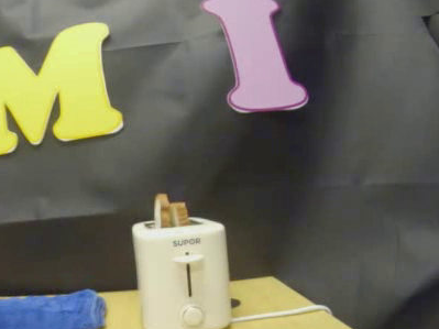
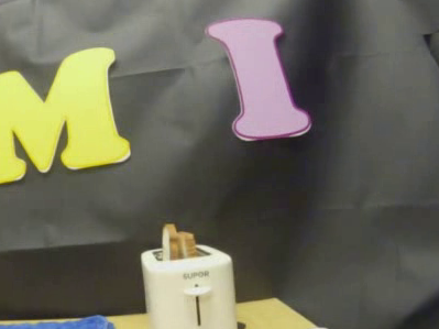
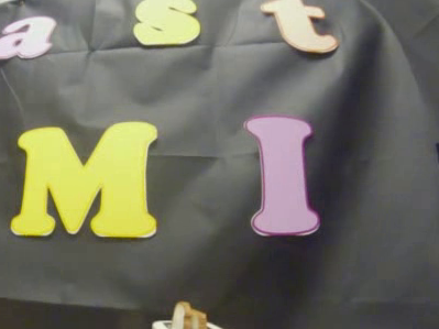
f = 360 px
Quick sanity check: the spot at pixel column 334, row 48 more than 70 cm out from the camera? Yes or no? yes
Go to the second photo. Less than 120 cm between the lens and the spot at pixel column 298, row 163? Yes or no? yes
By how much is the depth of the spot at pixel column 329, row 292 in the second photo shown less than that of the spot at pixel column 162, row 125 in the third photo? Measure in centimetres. 21.5
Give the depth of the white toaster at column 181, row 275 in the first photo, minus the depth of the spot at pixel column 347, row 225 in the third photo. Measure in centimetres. -34.8
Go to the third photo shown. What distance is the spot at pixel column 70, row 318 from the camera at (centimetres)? 64.1
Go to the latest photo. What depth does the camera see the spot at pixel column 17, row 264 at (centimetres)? 67.4
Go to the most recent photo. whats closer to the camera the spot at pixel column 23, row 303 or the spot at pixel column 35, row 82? spot at pixel column 23, row 303
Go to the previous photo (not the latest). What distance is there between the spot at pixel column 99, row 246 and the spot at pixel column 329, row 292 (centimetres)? 48.4
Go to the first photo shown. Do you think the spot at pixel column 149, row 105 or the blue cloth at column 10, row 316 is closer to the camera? blue cloth at column 10, row 316
